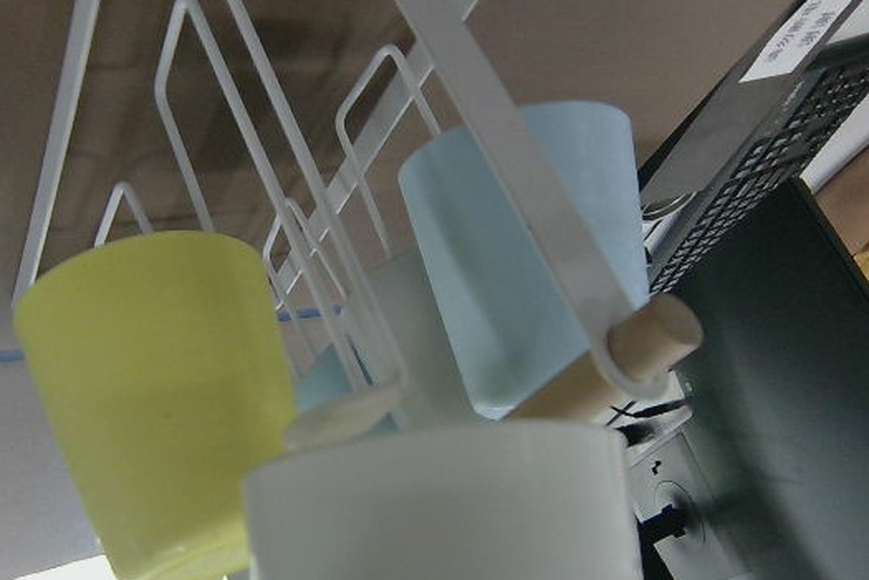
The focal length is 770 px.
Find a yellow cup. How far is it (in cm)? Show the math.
Location: (149, 337)
Edges: (121, 240), (226, 572)
Size in pixels = √((226 - 121)² + (572 - 240)²) = 348 px
Real size ≈ 9.5 cm
Distance = focal length · real size / size in pixels = 770 · 9.5 / 348 = 21.0 cm
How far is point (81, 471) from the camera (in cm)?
20.0
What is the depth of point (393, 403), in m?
0.17
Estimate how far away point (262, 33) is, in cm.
26.6
